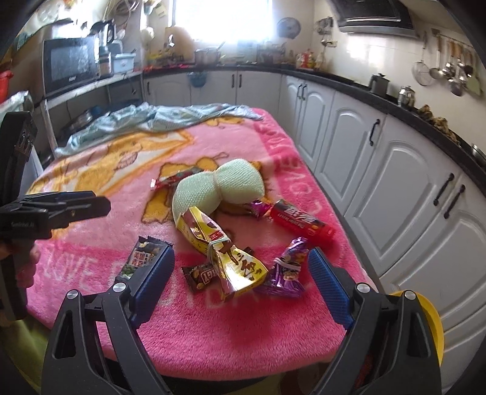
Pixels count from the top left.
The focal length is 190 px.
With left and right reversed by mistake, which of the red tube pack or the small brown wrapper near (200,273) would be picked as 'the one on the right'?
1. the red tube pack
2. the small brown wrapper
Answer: 2
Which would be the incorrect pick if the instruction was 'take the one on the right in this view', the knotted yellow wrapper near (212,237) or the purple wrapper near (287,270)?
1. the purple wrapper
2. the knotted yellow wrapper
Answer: 2
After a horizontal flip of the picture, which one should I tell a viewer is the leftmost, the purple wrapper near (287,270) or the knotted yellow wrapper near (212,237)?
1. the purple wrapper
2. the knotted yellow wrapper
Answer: 1
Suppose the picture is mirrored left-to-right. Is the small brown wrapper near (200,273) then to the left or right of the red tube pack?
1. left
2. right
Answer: 2
